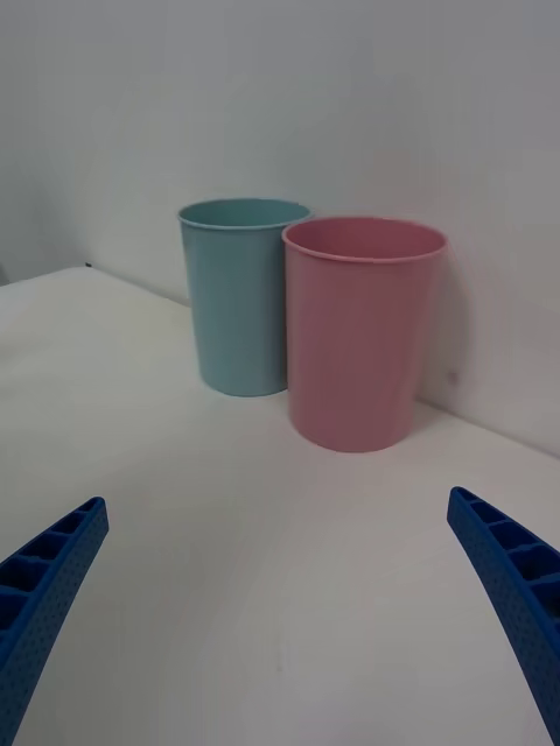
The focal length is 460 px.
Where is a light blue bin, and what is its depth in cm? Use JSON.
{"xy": [233, 262], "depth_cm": 50.6}
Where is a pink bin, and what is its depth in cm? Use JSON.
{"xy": [358, 311], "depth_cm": 42.1}
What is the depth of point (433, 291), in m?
0.443
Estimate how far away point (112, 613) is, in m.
0.352
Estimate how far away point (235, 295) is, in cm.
52.8
